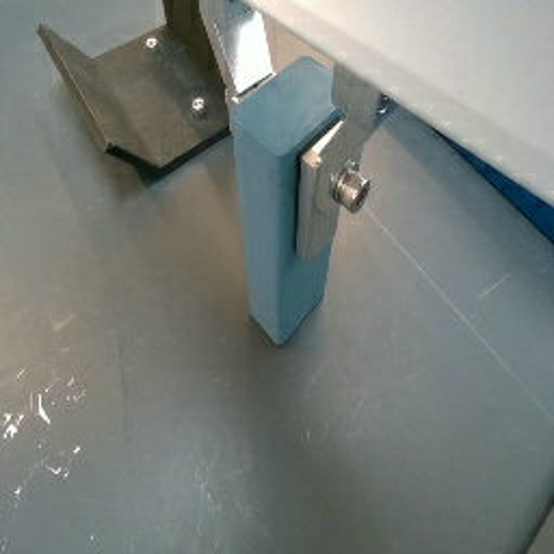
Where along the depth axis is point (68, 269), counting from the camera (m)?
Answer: About 0.206 m
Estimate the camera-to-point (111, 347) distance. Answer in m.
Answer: About 0.187 m
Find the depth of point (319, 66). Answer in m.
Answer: About 0.134 m
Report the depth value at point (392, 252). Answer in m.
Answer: About 0.218 m
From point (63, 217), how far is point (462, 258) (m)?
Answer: About 0.262 m
